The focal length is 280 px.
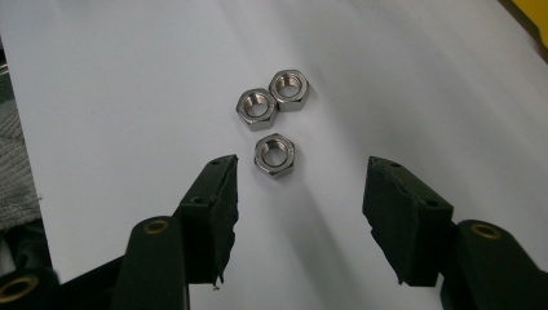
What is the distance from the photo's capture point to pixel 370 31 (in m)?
0.177

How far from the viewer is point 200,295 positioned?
0.144m

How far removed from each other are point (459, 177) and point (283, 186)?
0.305 feet

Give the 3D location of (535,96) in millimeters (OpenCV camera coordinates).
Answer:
(146, -33, 155)

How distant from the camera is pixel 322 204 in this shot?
0.150 meters

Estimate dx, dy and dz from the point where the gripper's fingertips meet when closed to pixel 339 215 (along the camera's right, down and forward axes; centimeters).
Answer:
(2.6, 2.5, 3.6)

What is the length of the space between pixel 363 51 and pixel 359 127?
0.167ft

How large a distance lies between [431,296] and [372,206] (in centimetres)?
7.4

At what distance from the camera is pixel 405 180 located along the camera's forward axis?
0.266 ft

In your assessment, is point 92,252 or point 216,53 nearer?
point 92,252

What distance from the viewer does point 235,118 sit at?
0.170m

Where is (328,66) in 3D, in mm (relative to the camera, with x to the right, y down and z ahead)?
(34, -54, 173)

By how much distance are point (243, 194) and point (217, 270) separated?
0.084 m

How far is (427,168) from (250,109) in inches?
4.12

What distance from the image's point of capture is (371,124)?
0.160 m

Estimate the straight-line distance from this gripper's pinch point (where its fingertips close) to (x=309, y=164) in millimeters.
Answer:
46

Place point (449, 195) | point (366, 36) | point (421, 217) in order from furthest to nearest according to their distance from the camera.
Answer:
point (366, 36) > point (449, 195) > point (421, 217)

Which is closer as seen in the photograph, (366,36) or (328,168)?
(328,168)

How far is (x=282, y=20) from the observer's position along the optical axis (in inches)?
7.35

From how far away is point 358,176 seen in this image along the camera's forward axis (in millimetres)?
153

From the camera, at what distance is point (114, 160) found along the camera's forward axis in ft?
0.560

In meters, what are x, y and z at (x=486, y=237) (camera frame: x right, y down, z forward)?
(0.048, 0.018, 0.062)

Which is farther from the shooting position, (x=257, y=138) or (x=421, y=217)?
(x=257, y=138)

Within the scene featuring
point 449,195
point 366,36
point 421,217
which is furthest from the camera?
point 366,36

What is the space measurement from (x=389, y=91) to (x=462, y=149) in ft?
0.165

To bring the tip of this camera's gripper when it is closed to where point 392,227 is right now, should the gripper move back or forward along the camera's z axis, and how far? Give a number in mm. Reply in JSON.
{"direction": "back", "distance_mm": 31}

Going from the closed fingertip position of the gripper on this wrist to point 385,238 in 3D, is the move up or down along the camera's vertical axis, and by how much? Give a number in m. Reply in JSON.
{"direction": "down", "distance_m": 0.019}
